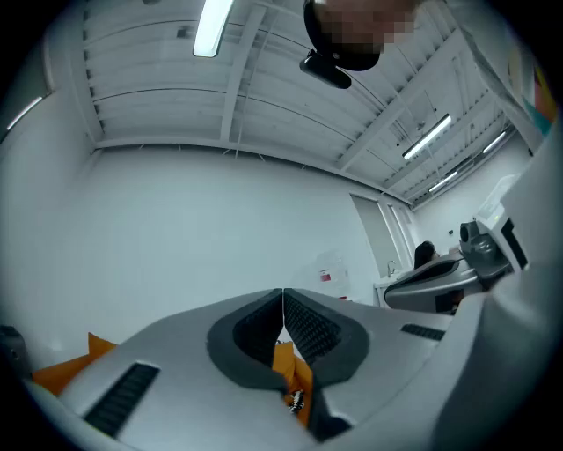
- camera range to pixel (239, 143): 4.2 feet.
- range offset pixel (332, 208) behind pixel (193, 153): 1.7 feet.
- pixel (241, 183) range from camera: 4.3 feet.
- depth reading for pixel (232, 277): 3.0 feet.
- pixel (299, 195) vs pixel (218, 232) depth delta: 1.8 feet.
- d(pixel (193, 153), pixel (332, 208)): 6.0 feet.
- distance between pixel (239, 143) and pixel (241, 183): 1.6 feet.
